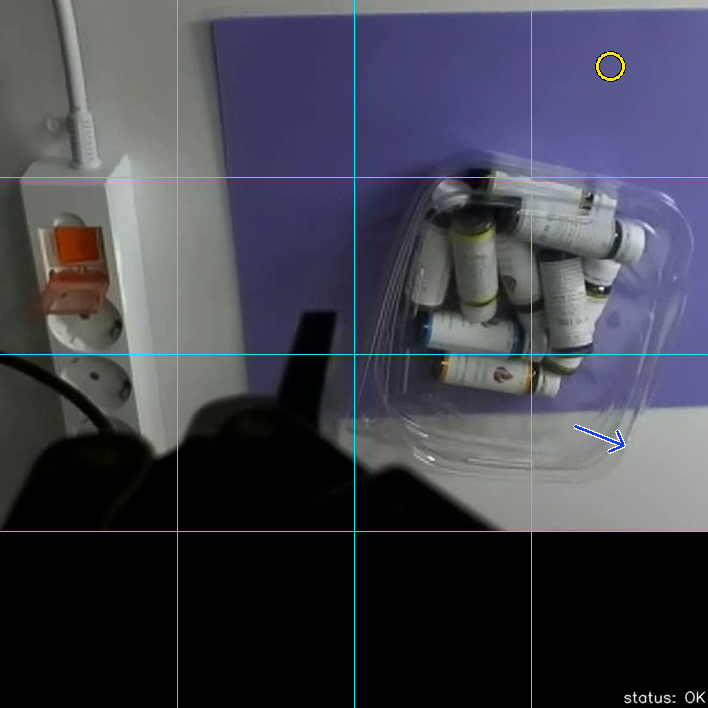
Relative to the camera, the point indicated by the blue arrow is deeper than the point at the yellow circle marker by 12.1 cm.
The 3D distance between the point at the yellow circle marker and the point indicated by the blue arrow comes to 26.6 cm.
